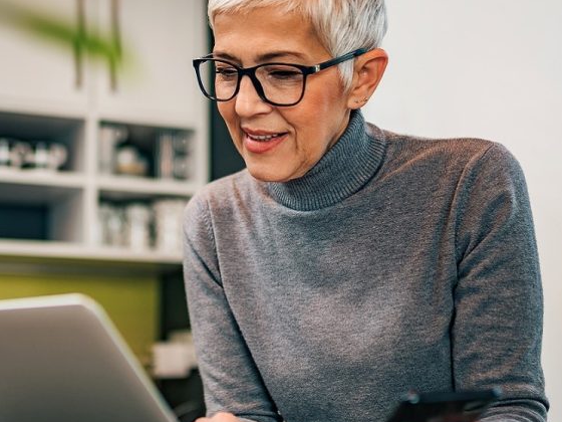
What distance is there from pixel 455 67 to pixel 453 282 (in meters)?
1.41

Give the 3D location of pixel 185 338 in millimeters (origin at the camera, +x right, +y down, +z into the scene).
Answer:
(-316, 419, 3298)

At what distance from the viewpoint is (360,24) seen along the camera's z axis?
1176 mm

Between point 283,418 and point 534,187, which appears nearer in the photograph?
point 283,418

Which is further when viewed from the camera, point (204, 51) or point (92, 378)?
point (204, 51)

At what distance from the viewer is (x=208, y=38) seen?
338cm

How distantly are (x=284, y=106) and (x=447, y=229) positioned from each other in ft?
0.77

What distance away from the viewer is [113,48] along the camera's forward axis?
363 millimetres

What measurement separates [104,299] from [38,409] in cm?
282

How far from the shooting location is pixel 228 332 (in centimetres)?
129

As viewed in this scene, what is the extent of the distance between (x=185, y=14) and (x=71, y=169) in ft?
2.13

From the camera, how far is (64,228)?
334 cm

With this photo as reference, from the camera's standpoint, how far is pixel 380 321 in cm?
119

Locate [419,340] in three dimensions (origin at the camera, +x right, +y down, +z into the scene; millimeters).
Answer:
(158, 147, 1164)

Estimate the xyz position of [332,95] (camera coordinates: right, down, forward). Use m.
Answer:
(0.06, -0.13, 1.19)

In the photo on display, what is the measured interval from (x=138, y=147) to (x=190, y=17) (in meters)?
0.48

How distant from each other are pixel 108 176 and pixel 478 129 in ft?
4.15

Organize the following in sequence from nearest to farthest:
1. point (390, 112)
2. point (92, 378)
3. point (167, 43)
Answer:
point (92, 378) → point (390, 112) → point (167, 43)

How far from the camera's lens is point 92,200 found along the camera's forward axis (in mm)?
3168

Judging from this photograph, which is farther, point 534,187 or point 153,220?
point 153,220

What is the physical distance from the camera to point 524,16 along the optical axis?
2.52 m

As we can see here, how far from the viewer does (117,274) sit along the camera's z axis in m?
3.52

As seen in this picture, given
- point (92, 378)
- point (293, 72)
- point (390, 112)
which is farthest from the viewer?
point (390, 112)
